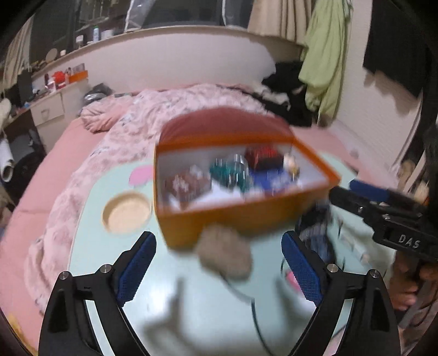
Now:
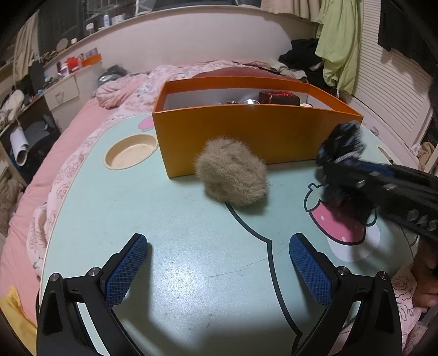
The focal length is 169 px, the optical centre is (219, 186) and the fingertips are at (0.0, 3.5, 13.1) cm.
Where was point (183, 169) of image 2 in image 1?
[180, 244]
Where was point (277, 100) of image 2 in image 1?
[263, 162]
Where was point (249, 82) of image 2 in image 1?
[236, 139]
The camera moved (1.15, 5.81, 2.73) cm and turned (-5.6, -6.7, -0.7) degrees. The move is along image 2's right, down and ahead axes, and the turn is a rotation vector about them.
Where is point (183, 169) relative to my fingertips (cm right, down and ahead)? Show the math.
In image 1: (180, 244)
Lens distortion: too large to triangulate
Depth ≈ 15.0 cm
Right of the camera = (x - centre x) × depth / focal length = (183 - 219) × 15.0 / 169 = -3.2 cm
Down from the camera = (y - centre y) × depth / focal length = (169 - 186) × 15.0 / 169 = -1.5 cm
From the fingertips = (right, down, depth) - fingertips = (-3.2, -1.5, 15.0) - (0.0, 3.5, 13.1) = (-3.2, -5.0, 1.9) cm
Between the fingers? no
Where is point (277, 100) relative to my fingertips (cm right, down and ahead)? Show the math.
In image 1: (263, 162)
Lens distortion: too large to triangulate
Depth ≈ 20.2 cm
Right of the camera ≈ 8.1 cm
Down from the camera ≈ -11.9 cm
From the fingertips = (right, down, depth) - fingertips = (8.1, -11.9, 20.2) - (0.0, 3.5, 13.1) = (8.1, -15.4, 7.1) cm
Between the fingers? no
